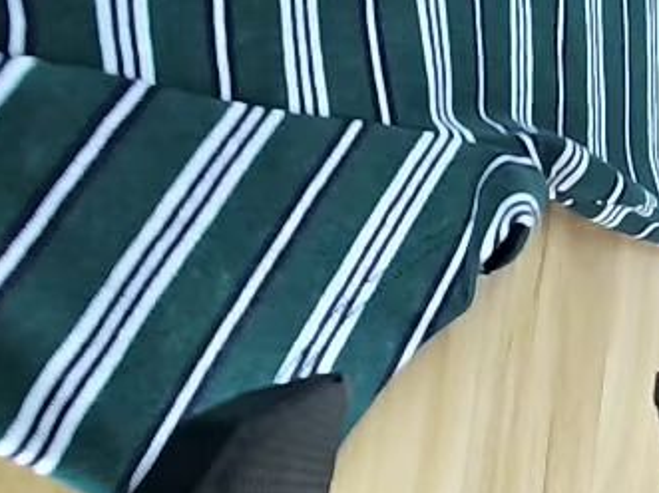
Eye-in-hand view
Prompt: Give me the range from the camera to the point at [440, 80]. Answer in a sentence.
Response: The point at [440, 80] sits 18.7 centimetres from the camera.

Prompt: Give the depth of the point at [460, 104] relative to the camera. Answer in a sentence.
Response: The estimated depth of the point at [460, 104] from the camera is 19.1 centimetres.

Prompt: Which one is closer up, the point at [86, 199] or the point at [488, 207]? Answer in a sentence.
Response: Of the point at [86, 199] and the point at [488, 207], the lower depth value goes to the point at [86, 199].

